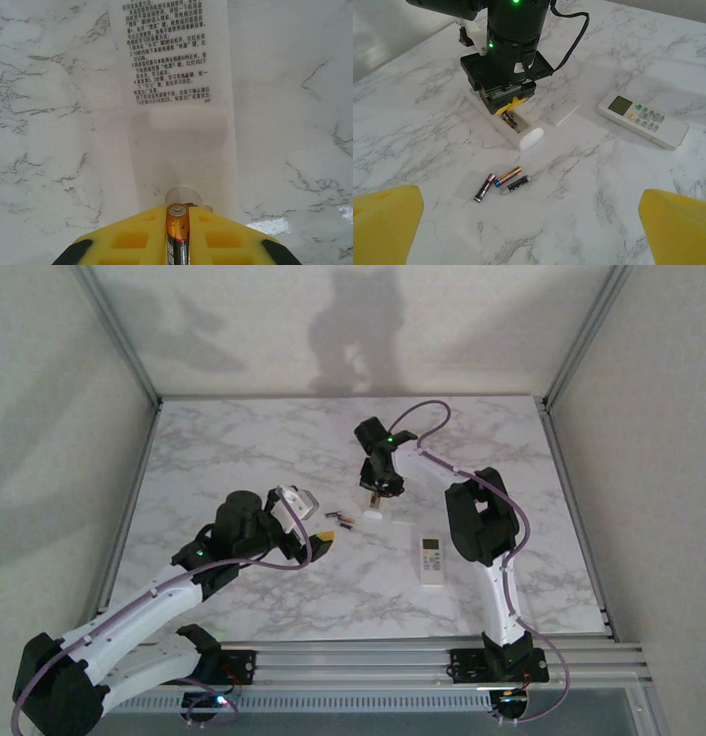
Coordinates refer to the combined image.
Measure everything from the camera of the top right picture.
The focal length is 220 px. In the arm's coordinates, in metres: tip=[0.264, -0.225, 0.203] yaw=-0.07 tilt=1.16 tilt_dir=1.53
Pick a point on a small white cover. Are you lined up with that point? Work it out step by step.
Small white cover: at (565, 114)
Where the gripper would land if lowered straight down: (542, 256)
Error right in the picture ≈ 0.044 m
Error up in the picture ≈ 0.210 m
Picture right, in the arm's axes = (cos(yaw), sin(yaw)) = (cos(-0.07), sin(-0.07)) = (0.998, -0.070)
Picture up, in the arm's axes = (-sin(yaw), cos(yaw)) = (0.070, 0.998)
Move = error right · picture right + error up · picture up = 0.044 · (0.998, -0.070) + 0.210 · (0.070, 0.998) = (0.059, 0.206) m
Target = tip + move = (0.264, -0.225) + (0.059, 0.206) = (0.323, -0.019) m
Distance to move = √(0.059² + 0.206²) = 0.214 m
Lined up (within 0.02 m)? 0.214 ≥ 0.02, so no
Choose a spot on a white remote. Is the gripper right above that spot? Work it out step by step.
White remote: at (528, 138)
Where the gripper would land if lowered straight down: (542, 256)
Error right in the picture ≈ -0.016 m
Error up in the picture ≈ 0.154 m
Picture right, in the arm's axes = (cos(yaw), sin(yaw)) = (cos(-0.07), sin(-0.07)) = (0.998, -0.070)
Picture up, in the arm's axes = (-sin(yaw), cos(yaw)) = (0.070, 0.998)
Move = error right · picture right + error up · picture up = -0.016 · (0.998, -0.070) + 0.154 · (0.070, 0.998) = (-0.005, 0.155) m
Target = tip + move = (0.264, -0.225) + (-0.005, 0.155) = (0.259, -0.070) m
Distance to move = √((-0.005)² + 0.155²) = 0.155 m
Lined up (within 0.02 m)? 0.155 ≥ 0.02, so no
